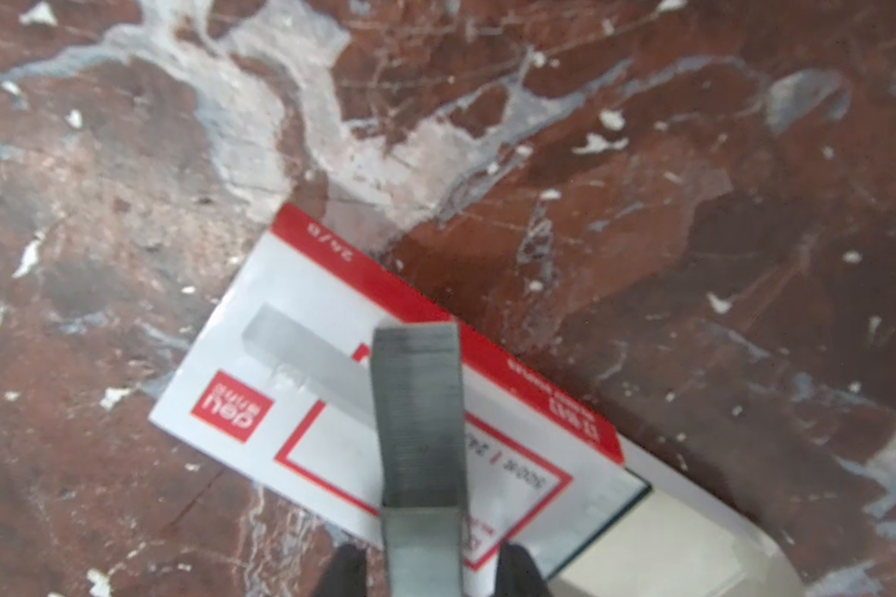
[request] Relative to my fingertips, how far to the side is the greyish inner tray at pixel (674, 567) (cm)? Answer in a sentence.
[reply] The left/right gap between the gripper fingers and the greyish inner tray at pixel (674, 567) measures 5.1 centimeters right.
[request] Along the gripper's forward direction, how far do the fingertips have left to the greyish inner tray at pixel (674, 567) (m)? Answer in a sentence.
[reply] The gripper's remaining advance to be level with the greyish inner tray at pixel (674, 567) is 0.014 meters.
